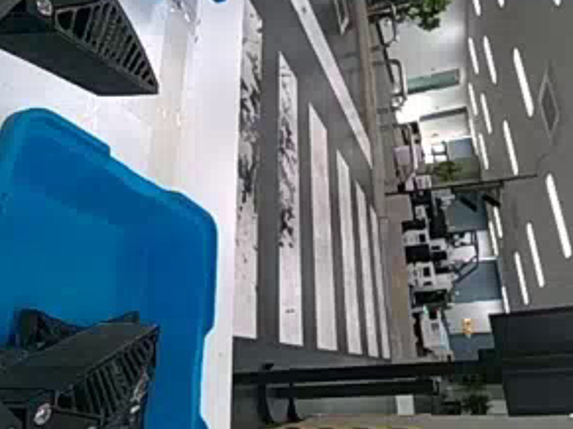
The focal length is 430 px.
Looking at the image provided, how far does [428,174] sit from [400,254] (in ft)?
8.709

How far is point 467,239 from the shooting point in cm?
1042.3

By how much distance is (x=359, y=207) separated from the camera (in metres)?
5.722

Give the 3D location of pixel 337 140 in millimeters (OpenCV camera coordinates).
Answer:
(603, -867, 4973)

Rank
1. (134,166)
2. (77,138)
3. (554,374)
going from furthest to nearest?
(554,374) > (134,166) > (77,138)

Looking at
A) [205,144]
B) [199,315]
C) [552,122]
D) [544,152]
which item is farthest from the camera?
[544,152]

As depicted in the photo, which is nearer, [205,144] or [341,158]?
[205,144]

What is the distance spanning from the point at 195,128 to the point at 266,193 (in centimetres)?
218.9

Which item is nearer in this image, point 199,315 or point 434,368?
point 199,315

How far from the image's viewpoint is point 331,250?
13.451 ft

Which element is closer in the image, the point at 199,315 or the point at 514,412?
the point at 199,315

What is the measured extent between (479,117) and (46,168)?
9743mm

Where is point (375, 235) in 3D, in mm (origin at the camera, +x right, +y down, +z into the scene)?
(1380, 320, 6588)

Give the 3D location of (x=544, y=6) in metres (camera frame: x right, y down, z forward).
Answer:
(3.418, -2.759, 5.379)

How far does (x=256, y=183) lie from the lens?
104.89 inches

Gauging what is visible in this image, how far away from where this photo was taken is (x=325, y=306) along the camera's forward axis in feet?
12.047

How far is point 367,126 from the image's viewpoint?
24.420ft

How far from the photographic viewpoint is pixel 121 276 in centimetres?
43.8

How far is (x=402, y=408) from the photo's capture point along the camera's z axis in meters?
6.731

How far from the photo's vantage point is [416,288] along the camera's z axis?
9538 mm

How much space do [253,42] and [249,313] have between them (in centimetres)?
184.1

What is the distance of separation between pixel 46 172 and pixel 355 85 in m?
7.042

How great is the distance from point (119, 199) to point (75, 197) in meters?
0.035
